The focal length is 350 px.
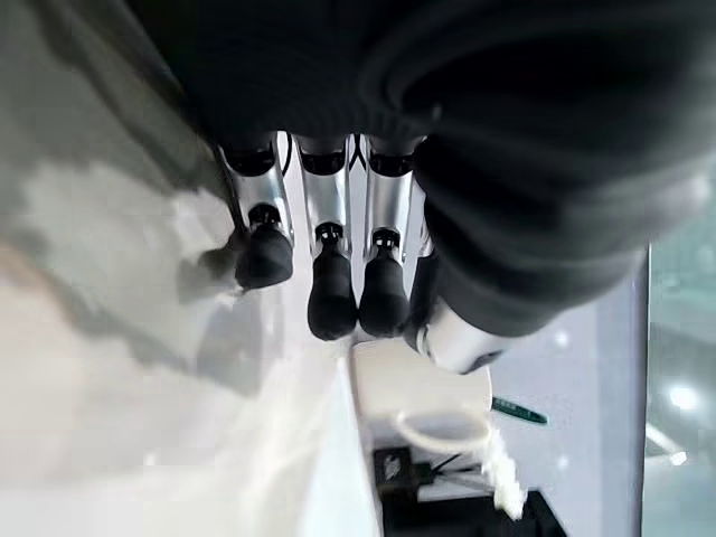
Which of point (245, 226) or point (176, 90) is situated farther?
point (245, 226)

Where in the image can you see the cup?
(420, 386)

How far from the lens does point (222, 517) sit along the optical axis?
122 mm

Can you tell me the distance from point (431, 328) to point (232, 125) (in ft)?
0.245

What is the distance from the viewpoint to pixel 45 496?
6.1cm

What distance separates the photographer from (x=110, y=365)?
7.6cm

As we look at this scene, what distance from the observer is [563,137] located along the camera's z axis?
47mm

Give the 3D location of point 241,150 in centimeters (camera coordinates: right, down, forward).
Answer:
(-3.5, -3.9, 9.9)

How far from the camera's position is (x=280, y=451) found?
18.3 cm

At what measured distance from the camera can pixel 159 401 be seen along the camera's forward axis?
0.299ft

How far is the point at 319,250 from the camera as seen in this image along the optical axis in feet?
0.471

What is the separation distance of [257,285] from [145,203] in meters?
0.043

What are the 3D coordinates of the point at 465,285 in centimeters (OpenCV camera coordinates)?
(2.0, -0.1, 7.2)

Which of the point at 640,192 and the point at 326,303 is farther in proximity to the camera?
the point at 326,303

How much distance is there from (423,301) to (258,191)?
6.6 cm

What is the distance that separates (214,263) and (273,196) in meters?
0.031

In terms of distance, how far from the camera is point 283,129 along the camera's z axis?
8.1 cm

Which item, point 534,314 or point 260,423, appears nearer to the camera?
point 534,314
